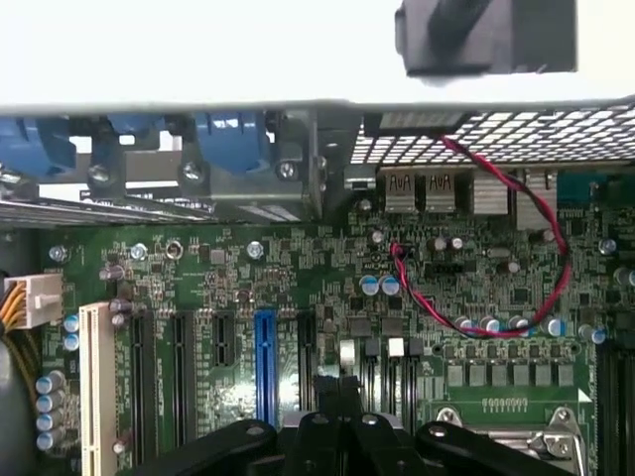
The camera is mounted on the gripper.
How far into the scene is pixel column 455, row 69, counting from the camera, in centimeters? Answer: About 4.2cm.
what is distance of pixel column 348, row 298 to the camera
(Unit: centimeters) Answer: Somewhere near 19.2cm.
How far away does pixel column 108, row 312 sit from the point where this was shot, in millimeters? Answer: The depth is 188mm.
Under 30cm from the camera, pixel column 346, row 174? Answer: yep
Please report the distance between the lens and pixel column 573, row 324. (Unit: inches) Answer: Roughly 7.4in from the viewpoint.
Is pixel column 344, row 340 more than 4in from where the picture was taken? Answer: yep
